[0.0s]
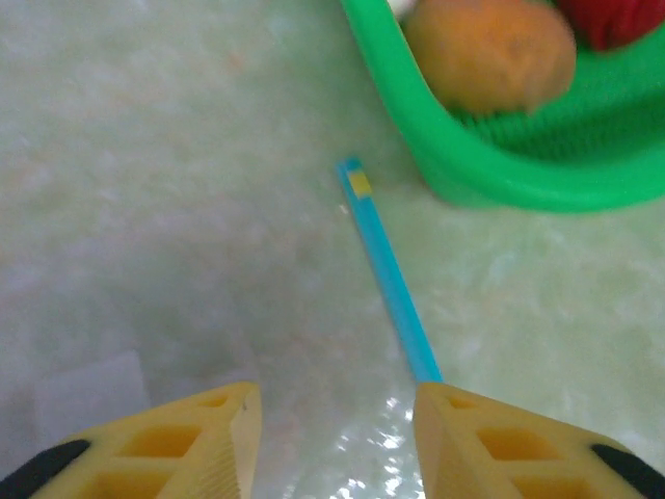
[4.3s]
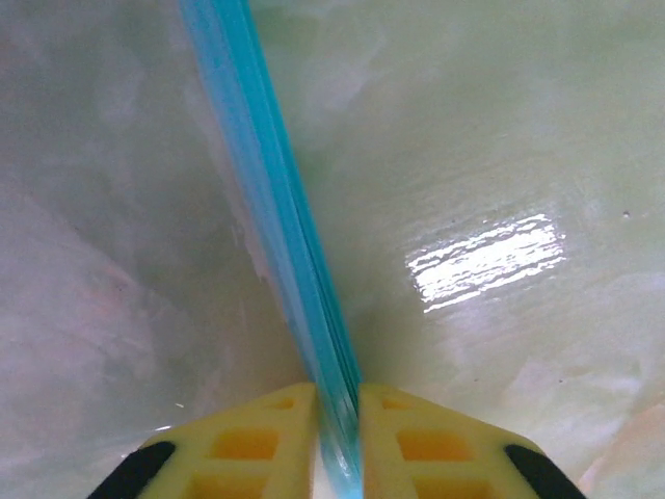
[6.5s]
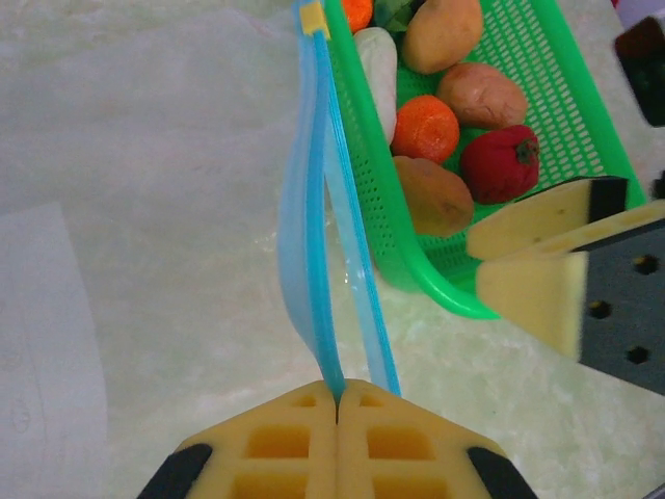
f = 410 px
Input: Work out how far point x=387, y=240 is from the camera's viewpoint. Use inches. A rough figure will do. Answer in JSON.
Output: {"result_in": 11}
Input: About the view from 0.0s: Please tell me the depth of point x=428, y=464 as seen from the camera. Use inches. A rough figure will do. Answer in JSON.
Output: {"result_in": 3}
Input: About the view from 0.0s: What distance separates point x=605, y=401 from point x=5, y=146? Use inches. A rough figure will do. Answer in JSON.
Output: {"result_in": 14}
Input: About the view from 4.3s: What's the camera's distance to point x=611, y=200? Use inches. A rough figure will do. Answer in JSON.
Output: {"result_in": 3}
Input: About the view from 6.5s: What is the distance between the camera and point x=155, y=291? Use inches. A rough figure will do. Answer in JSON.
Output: {"result_in": 11}
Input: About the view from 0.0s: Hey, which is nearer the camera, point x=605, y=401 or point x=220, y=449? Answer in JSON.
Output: {"result": "point x=220, y=449"}
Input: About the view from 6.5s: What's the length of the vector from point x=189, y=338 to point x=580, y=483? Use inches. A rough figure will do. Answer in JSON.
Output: {"result_in": 14}
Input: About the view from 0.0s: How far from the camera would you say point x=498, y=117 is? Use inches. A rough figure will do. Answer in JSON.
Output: {"result_in": 9}
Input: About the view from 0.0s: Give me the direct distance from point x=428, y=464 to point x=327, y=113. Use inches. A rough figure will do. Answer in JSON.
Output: {"result_in": 8}
